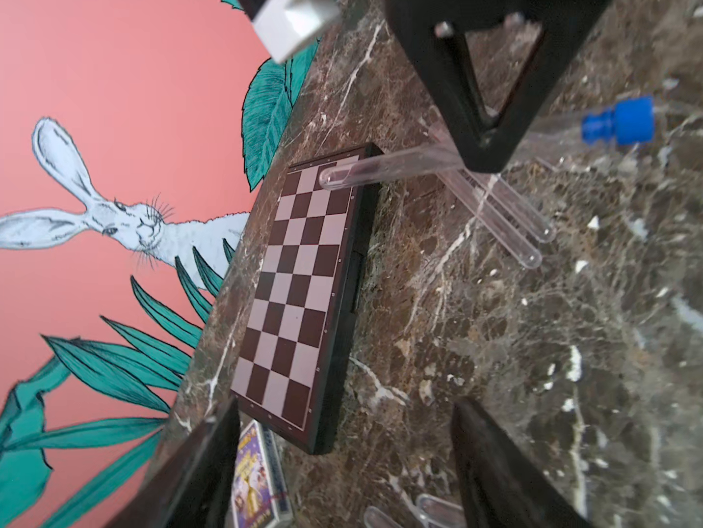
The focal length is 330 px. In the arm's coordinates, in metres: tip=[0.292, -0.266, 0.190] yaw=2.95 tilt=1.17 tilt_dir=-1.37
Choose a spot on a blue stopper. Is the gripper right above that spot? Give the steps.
Blue stopper: pixel (619, 121)
Spot straight below the gripper: (530, 424)
Offset right in the picture ~ 0.090 m
Offset up in the picture ~ 0.086 m
Picture right, in the arm's axes = (cos(yaw), sin(yaw)) = (cos(2.95), sin(2.95)) = (-0.982, 0.190)
Picture up, in the arm's axes = (-sin(yaw), cos(yaw)) = (-0.190, -0.982)
Move = offset right * picture right + offset up * picture up = 0.090 * (-0.982, 0.190) + 0.086 * (-0.190, -0.982) = (-0.105, -0.067) m
New position = tip + move = (0.292, -0.266) + (-0.105, -0.067) = (0.187, -0.333) m
Distance to move = sqrt((-0.105)**2 + (-0.067)**2) = 0.125 m
Lined up (within 0.02 m)? 0.125 >= 0.02, so no
